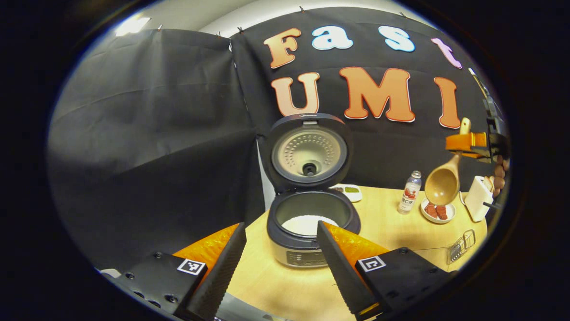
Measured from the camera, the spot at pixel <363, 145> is 712 millimeters away.
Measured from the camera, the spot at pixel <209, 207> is 797 millimeters away.
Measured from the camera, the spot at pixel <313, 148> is 402 millimeters away.
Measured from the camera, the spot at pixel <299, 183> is 458 millimeters away.
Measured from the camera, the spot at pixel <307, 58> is 714 millimeters away.
